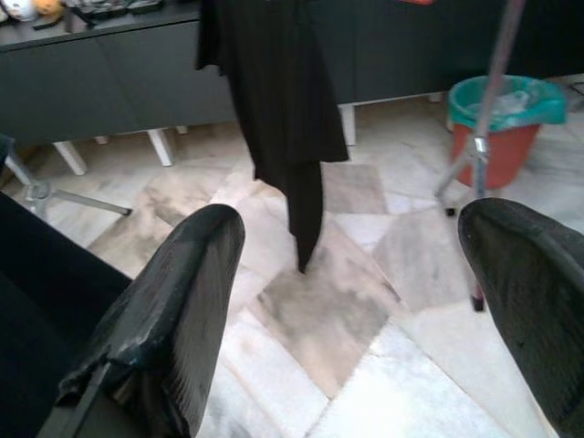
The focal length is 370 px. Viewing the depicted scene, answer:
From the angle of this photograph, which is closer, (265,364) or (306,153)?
(306,153)

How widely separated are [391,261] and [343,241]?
0.14 metres

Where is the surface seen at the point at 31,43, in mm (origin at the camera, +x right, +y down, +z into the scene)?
(-748, -489, 1053)

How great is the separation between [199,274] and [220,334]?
22mm

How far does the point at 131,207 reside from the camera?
4.225 feet

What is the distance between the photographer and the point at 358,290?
91.7cm

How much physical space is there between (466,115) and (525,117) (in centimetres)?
13.2

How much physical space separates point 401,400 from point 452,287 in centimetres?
29.7

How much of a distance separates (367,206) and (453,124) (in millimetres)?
334

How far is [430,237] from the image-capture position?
1001 millimetres

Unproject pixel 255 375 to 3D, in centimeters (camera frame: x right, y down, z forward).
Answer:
(-8.3, 35.4, 80.7)

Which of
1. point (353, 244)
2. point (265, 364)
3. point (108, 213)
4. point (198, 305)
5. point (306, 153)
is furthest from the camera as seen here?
point (108, 213)

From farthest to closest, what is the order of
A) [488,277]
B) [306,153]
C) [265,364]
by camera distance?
1. [265,364]
2. [306,153]
3. [488,277]

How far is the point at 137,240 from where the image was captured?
1161 millimetres

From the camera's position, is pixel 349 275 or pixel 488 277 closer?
pixel 488 277

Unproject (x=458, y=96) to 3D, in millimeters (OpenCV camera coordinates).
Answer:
(478, -340, 1061)

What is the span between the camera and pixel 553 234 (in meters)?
0.07

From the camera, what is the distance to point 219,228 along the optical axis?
0.270 feet

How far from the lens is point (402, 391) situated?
0.74 meters

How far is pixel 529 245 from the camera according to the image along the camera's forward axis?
7.2 cm

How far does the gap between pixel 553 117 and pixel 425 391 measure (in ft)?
2.33

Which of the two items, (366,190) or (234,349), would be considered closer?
(234,349)

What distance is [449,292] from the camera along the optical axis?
877 millimetres
